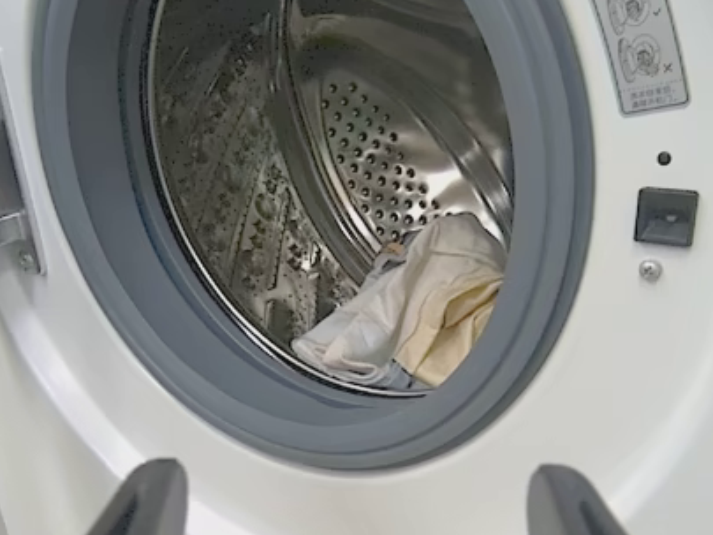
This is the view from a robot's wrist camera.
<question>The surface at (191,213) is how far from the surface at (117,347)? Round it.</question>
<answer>Close to 11 cm.</answer>
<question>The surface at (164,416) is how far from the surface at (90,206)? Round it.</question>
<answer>Close to 13 cm.</answer>
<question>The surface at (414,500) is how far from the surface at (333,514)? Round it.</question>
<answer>Close to 6 cm.</answer>
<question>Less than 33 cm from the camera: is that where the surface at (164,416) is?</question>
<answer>nope</answer>
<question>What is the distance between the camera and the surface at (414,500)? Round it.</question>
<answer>The camera is 43 cm from the surface at (414,500).</answer>
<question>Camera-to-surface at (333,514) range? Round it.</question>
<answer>The camera is 47 cm from the surface at (333,514).</answer>
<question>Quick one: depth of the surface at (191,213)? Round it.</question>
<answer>Looks like 57 cm.</answer>
